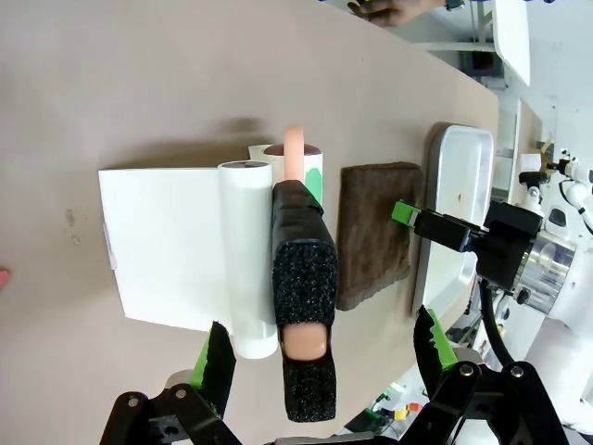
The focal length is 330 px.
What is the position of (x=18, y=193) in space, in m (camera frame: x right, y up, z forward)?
(-0.164, 0.027, 0.142)

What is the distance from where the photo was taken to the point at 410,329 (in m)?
0.596

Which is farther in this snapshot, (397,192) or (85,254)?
(397,192)

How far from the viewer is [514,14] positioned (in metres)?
0.822

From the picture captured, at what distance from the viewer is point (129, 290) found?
20.2 centimetres

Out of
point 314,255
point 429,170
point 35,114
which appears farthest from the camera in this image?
point 429,170

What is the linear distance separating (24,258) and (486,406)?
241 millimetres

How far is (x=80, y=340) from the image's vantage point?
0.618 feet

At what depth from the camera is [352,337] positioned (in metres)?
0.445

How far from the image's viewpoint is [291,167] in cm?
19.8

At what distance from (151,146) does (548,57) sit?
14.682ft

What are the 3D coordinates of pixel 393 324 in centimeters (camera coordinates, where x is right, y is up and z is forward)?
(15.0, -14.2, 53.2)

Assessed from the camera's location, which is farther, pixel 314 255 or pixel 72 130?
pixel 72 130

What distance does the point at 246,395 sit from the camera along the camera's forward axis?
1.059 ft

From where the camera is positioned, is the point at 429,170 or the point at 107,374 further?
the point at 429,170

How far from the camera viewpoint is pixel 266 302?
17.2 centimetres

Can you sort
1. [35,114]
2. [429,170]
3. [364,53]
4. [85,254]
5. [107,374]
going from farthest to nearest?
[429,170]
[364,53]
[107,374]
[85,254]
[35,114]

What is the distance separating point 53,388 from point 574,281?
0.441 m

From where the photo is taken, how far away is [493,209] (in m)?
0.311

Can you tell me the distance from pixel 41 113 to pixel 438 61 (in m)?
0.508

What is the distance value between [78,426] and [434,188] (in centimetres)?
52.0

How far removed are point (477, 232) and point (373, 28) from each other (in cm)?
24.7

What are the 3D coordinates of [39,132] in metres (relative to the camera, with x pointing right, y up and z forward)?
(-0.151, 0.062, 0.142)
